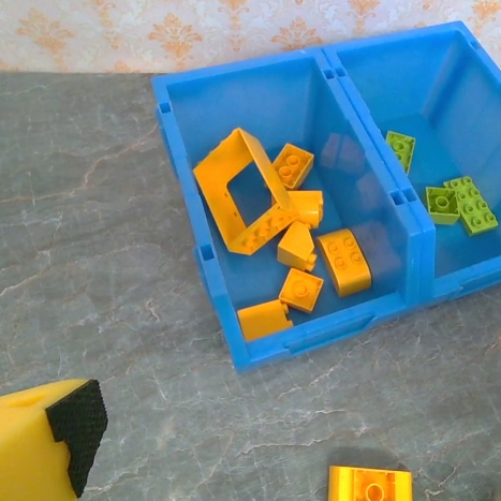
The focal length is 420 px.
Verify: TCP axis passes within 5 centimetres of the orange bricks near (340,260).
no
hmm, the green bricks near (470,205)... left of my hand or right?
From what I can see, right.
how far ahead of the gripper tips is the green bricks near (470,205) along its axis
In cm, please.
34.0 centimetres.
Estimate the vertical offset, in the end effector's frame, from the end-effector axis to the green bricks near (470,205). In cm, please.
Shift 8.0 centimetres down.
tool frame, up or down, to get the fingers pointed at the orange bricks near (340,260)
Move down.
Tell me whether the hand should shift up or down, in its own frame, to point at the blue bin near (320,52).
You'd move up.
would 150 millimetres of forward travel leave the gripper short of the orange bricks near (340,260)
yes
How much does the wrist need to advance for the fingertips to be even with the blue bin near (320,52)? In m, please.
0.346 metres ahead.
